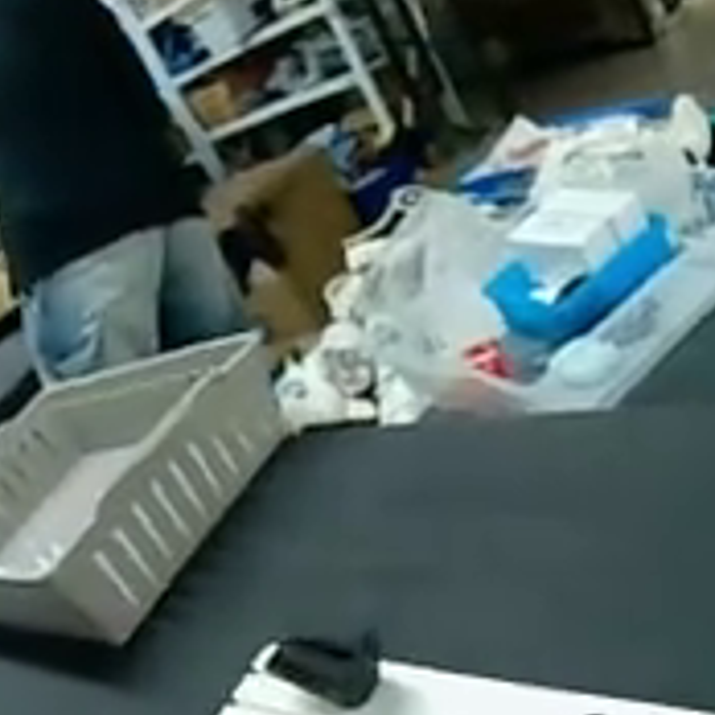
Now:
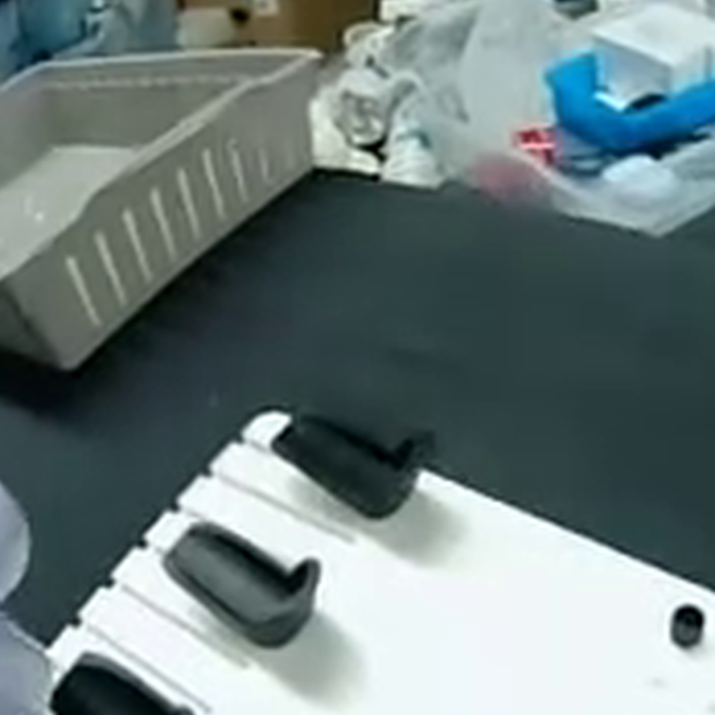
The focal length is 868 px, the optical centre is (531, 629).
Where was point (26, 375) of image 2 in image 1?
[88, 654]
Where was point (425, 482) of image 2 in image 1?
[386, 670]
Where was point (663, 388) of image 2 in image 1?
[578, 542]
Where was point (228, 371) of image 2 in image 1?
[238, 618]
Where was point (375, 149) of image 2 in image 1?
[369, 395]
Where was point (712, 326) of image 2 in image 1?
[617, 476]
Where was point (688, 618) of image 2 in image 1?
out of view
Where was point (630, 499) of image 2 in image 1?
[556, 641]
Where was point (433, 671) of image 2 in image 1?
out of view
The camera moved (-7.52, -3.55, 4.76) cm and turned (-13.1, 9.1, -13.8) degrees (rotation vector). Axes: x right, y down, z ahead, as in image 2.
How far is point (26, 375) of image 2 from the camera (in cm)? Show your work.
Match in image 1: (88, 654)
Lens distortion: too large to triangulate
Depth by eye ≈ 39.9 cm
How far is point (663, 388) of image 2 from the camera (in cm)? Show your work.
Match in image 1: (578, 542)
Lens distortion: too large to triangulate
Depth by eye ≈ 34.7 cm
